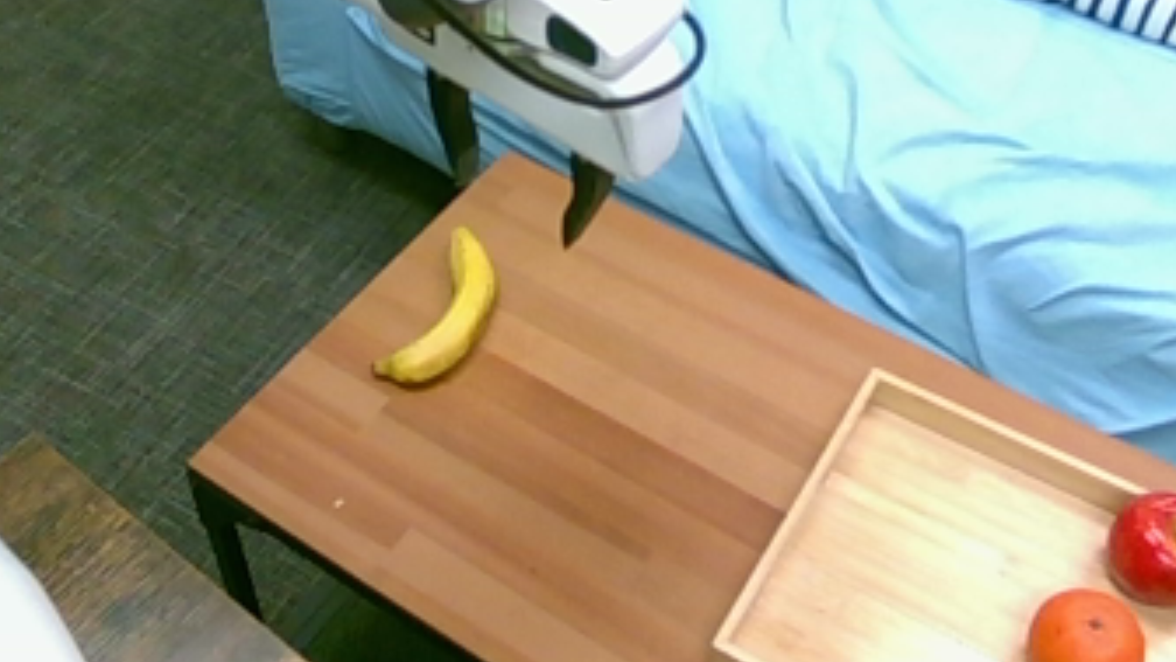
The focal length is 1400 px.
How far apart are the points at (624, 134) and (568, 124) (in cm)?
4.1
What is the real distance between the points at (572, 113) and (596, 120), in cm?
1.7
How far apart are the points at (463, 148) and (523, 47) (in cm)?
12.4
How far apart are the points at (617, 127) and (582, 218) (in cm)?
10.6
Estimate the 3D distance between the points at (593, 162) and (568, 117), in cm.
3.6
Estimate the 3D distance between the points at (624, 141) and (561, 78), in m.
0.050
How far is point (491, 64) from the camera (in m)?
0.805
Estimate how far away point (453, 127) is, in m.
0.883
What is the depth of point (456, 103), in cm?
86.5
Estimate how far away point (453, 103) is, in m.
0.867
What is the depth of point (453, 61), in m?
0.828
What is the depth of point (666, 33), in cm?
74.6
